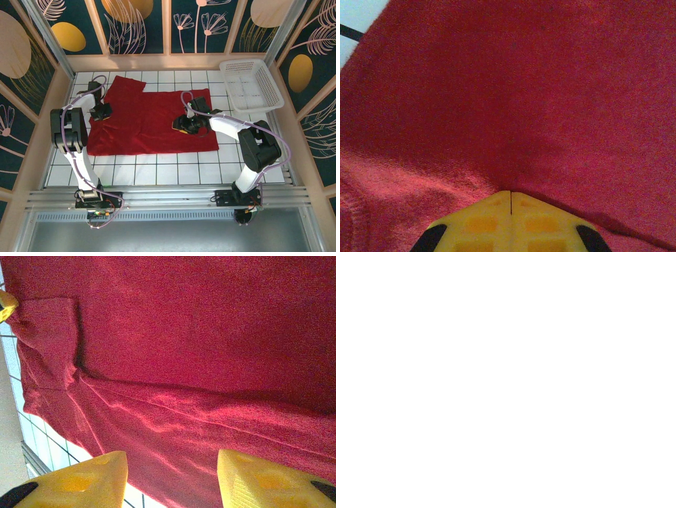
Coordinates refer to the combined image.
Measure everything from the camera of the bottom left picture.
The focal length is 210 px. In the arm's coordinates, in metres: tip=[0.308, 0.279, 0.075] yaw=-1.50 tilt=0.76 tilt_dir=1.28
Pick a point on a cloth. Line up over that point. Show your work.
Cloth: pixel (184, 335)
Going straight down, the gripper lands at: (228, 423)
Gap right in the picture ≈ -0.035 m
Gap up in the picture ≈ 0.057 m
Picture right, in the arm's axes = (cos(yaw), sin(yaw)) = (cos(-1.50), sin(-1.50)) = (0.071, -0.997)
Picture up, in the arm's axes = (-sin(yaw), cos(yaw)) = (0.997, 0.071)
Move = gap right × picture right + gap up × picture up = -0.035 × (0.071, -0.997) + 0.057 × (0.997, 0.071) = (0.054, 0.039) m
Goal = tip + move = (0.308, 0.279) + (0.054, 0.039) = (0.362, 0.318) m
Length of the move = √(0.054² + 0.039²) = 0.067 m
Lined up to begin with (within 0.02 m)? 0.067 ≥ 0.02, so no
